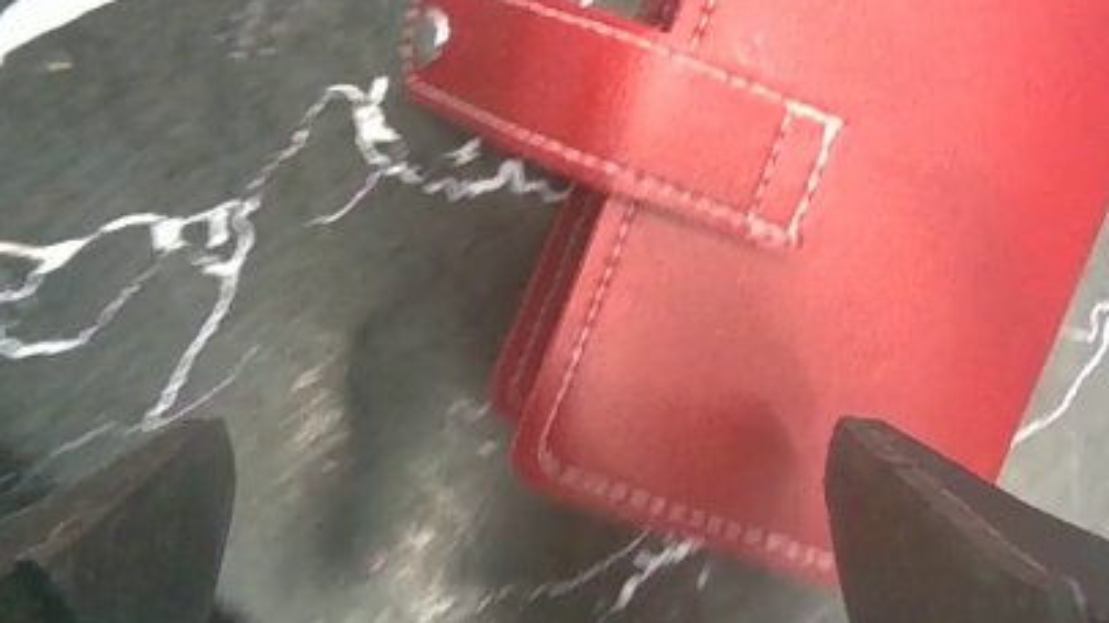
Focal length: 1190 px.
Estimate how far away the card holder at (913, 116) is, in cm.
17.4
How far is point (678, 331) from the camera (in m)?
0.160
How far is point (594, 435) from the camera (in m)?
0.160
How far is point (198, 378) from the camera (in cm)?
19.7
